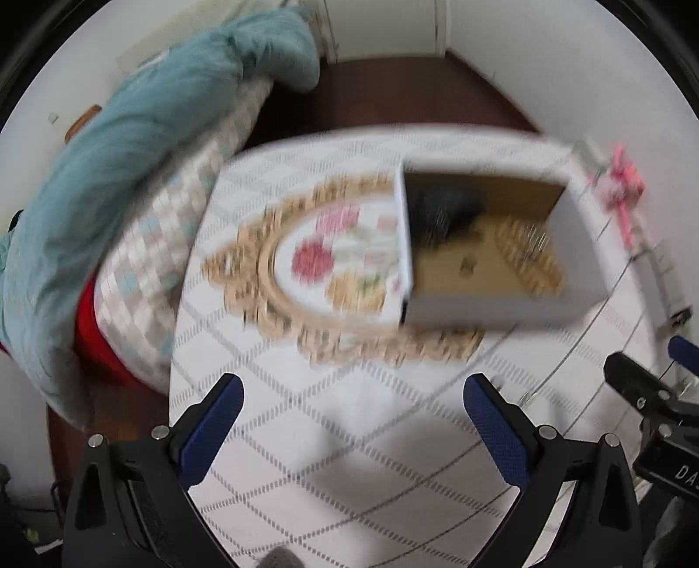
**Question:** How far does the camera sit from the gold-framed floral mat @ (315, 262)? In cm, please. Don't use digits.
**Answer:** twenty-six centimetres

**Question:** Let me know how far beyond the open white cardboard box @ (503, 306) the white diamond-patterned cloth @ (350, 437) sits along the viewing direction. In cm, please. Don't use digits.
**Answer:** three centimetres

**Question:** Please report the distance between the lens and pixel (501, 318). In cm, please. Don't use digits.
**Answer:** nineteen centimetres

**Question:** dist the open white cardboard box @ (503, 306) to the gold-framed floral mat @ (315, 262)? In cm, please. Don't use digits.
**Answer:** seventeen centimetres

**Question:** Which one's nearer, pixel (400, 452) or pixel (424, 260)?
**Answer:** pixel (400, 452)

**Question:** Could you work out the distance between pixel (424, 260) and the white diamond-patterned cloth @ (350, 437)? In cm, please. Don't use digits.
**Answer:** seventeen centimetres

